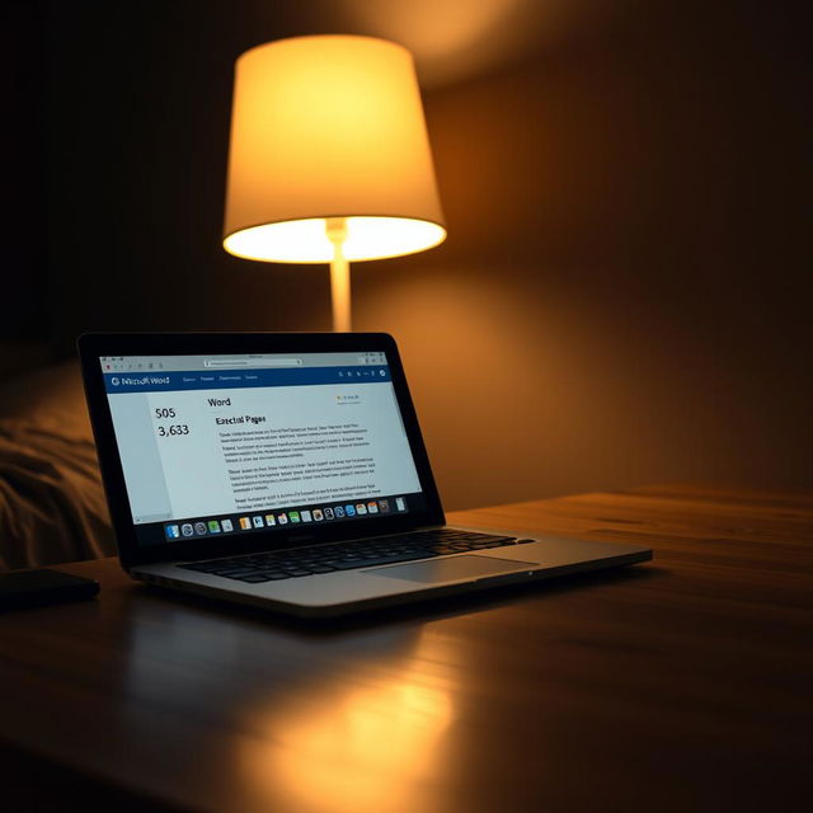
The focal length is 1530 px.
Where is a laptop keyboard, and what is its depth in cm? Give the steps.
Location: (347, 555)
Edges: (179, 565), (532, 540)
Size in the image = sqrt((532 - 179)**2 + (565 - 540)**2) = 354 px
Physical size ~ 26.2 cm
Depth = focal length * physical size / size in the image = 1530 * 26.2 / 354 = 113.2 cm
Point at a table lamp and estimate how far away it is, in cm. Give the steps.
Location: (328, 159)
Edges: (318, 37), (346, 329)
Size in the image = sqrt((346 - 318)**2 + (329 - 37)**2) = 293 px
Physical size ~ 37.2 cm
Depth = focal length * physical size / size in the image = 1530 * 37.2 / 293 = 194.3 cm
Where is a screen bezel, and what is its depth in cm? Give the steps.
Location: (241, 346)
Edges: (92, 417), (430, 465)
Size in the image = sqrt((430 - 92)**2 + (465 - 417)**2) = 341 px
Physical size ~ 26.8 cm
Depth = focal length * physical size / size in the image = 1530 * 26.8 / 341 = 120.2 cm
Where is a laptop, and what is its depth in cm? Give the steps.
Location: (291, 475)
Edges: (88, 399), (637, 562)
Size in the image = sqrt((637 - 88)**2 + (562 - 399)**2) = 573 px
Physical size ~ 44.6 cm
Depth = focal length * physical size / size in the image = 1530 * 44.6 / 573 = 119.1 cm
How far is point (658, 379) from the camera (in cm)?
196.0
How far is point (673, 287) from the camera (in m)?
1.935
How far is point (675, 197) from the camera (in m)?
1.926
